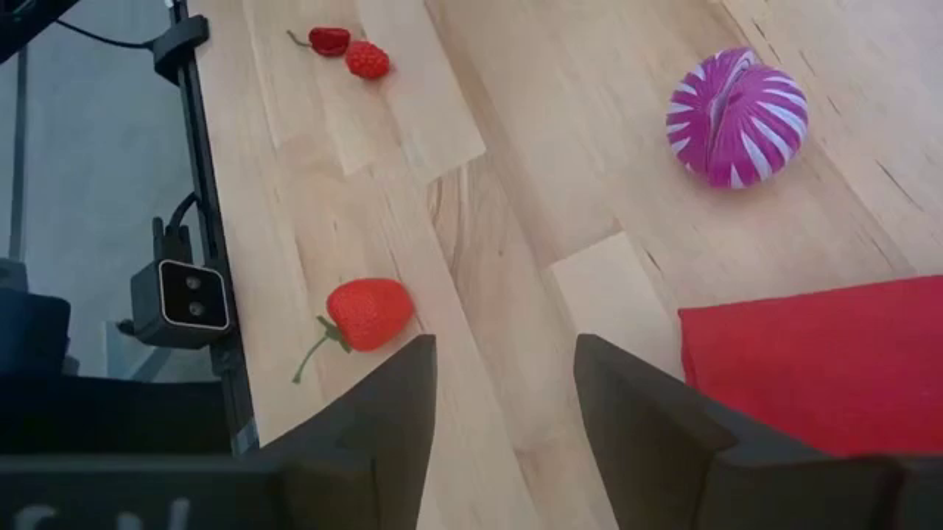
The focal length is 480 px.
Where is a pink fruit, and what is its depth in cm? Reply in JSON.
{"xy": [738, 109], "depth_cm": 18.9}
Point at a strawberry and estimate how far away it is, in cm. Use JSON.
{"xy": [372, 309], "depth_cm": 25.0}
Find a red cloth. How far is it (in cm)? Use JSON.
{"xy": [819, 361], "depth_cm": 17.6}
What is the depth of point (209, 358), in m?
0.313
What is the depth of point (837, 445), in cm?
16.9
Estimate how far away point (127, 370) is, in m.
1.476
